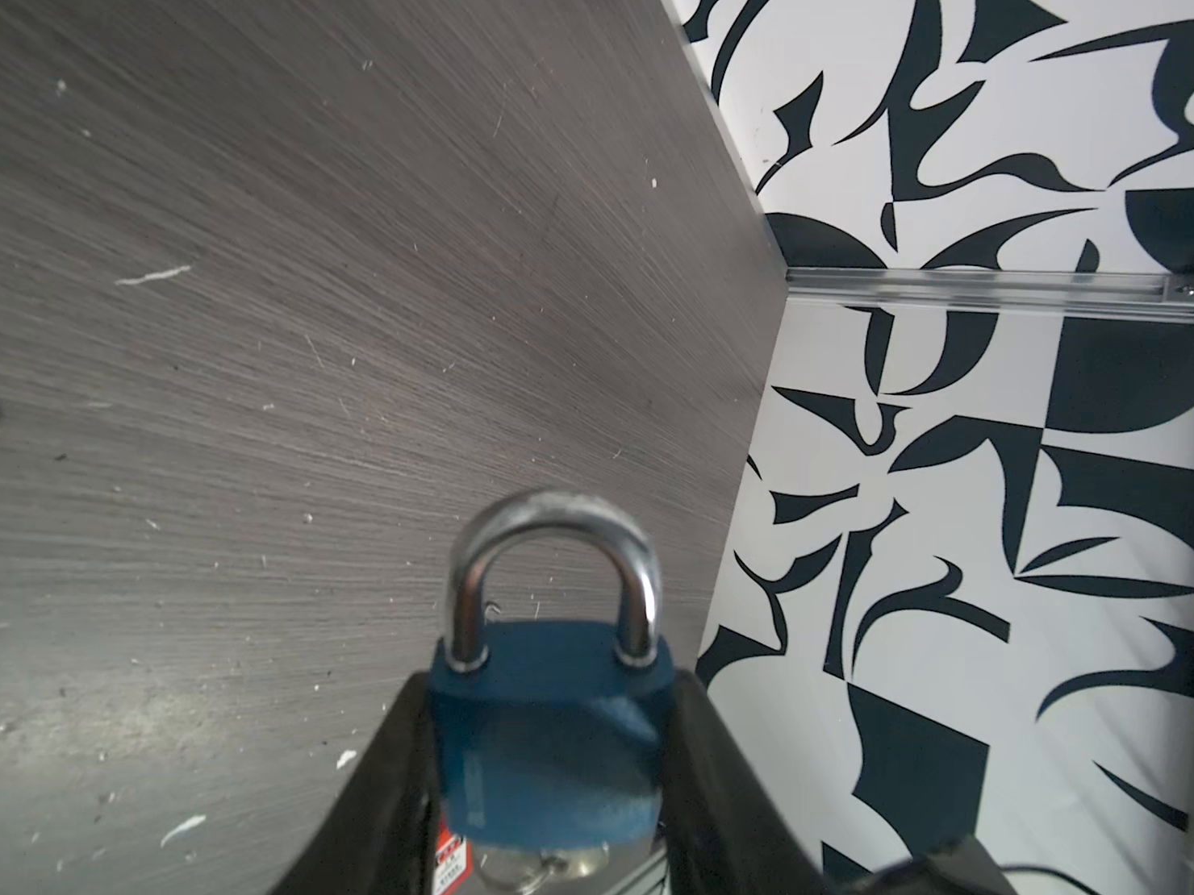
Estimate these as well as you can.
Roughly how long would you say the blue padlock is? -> Approximately 5.5 cm.
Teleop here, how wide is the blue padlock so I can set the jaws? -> That'd be about 3.7 cm.
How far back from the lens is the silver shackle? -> About 7.3 cm from the camera.
